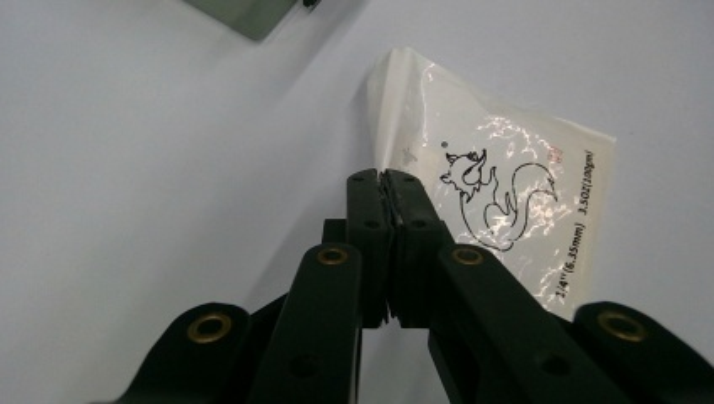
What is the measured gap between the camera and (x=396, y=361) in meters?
0.109

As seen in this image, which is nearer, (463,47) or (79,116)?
(79,116)

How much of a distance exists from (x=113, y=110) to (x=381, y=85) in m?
0.093

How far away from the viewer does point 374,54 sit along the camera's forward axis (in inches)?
5.61

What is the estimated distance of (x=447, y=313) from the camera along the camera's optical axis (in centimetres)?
7.1

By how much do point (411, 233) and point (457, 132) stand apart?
0.051m

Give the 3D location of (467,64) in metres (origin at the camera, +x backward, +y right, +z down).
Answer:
(-0.145, 0.044, -0.055)

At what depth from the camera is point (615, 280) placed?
0.123 meters

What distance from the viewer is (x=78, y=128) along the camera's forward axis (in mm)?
123

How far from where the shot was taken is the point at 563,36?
154 mm

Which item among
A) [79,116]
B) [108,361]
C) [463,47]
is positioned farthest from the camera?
[463,47]

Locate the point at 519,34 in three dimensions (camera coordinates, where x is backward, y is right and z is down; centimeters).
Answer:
(-15.2, 6.8, -7.0)

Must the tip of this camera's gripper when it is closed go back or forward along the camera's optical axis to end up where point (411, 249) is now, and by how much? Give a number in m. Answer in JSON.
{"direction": "back", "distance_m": 0.031}

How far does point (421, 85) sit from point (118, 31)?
11.6 cm

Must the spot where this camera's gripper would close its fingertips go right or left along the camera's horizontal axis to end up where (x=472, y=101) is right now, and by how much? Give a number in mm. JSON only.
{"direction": "right", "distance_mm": 32}

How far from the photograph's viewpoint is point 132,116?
0.415ft

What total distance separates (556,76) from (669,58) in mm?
54

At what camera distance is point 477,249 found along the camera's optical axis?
77mm

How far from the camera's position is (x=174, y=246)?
0.114 m

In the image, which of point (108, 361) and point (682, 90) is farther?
point (682, 90)

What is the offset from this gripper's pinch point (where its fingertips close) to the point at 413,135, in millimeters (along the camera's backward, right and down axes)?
(-2, 8, -23)

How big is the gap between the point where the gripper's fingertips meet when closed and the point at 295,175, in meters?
0.035

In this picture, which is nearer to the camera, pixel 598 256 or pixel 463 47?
pixel 598 256

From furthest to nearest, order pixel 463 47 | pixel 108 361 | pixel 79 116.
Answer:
1. pixel 463 47
2. pixel 79 116
3. pixel 108 361

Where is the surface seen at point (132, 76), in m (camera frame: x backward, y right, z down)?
(-0.131, -0.081, -0.046)

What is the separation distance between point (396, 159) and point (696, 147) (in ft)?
0.409
